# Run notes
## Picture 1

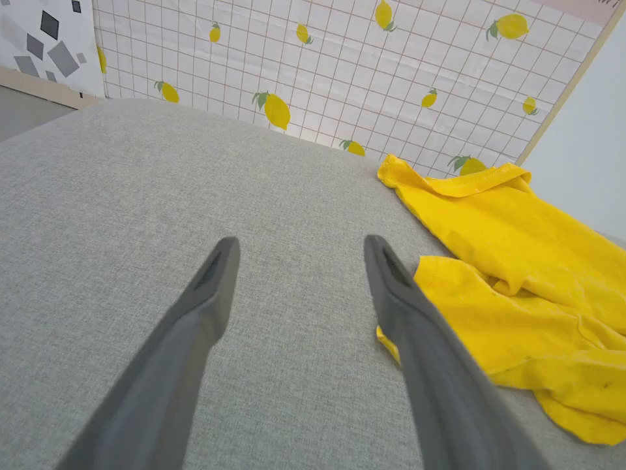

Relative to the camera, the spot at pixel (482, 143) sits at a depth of 86.6 cm.
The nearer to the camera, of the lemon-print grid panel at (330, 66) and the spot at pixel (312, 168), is the spot at pixel (312, 168).
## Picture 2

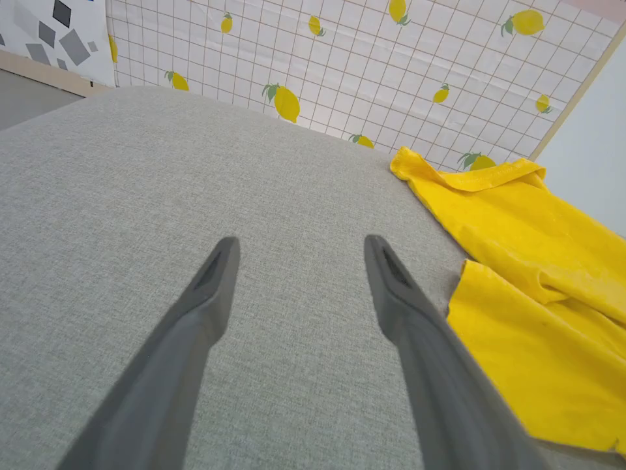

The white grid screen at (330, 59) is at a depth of 80.4 cm.
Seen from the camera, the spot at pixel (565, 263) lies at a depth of 31.2 cm.
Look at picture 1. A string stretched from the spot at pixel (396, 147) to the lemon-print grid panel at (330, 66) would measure 28.3 cm.
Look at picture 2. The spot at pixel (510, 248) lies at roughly 30.2 cm from the camera.
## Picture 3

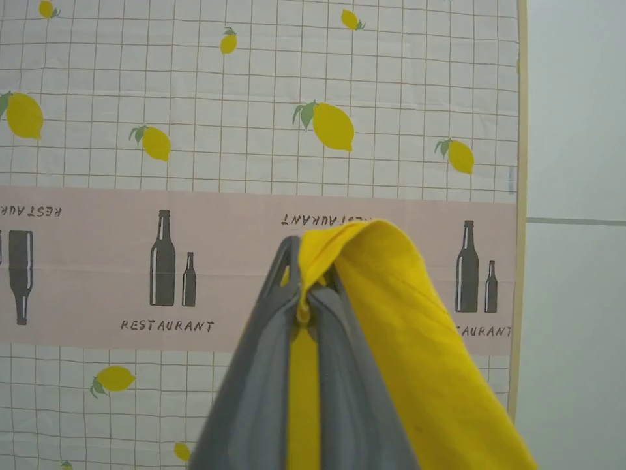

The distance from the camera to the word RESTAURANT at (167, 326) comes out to 57.8 cm.
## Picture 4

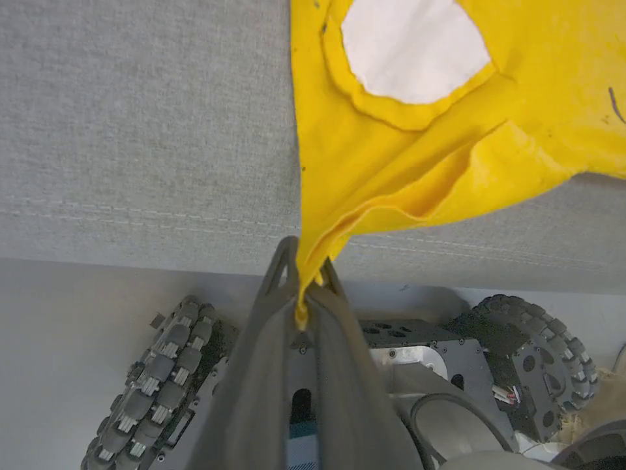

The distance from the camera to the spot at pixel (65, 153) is 12.1 cm.
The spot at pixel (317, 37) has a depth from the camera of 13.3 cm.
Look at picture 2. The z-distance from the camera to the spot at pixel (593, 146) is 97.8 cm.
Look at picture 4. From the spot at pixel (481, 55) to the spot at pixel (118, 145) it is 17.6 cm.
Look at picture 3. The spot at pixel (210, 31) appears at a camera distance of 57.2 cm.
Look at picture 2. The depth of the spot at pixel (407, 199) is 32.8 cm.
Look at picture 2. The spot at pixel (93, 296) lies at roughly 17.2 cm from the camera.
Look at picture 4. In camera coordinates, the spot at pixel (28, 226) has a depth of 13.2 cm.
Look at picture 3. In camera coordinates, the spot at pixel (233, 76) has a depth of 58.0 cm.
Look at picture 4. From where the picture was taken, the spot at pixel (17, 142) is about 11.5 cm away.
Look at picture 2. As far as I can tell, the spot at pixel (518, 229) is 33.7 cm from the camera.
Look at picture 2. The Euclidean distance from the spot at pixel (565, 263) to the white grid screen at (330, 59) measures 71.3 cm.
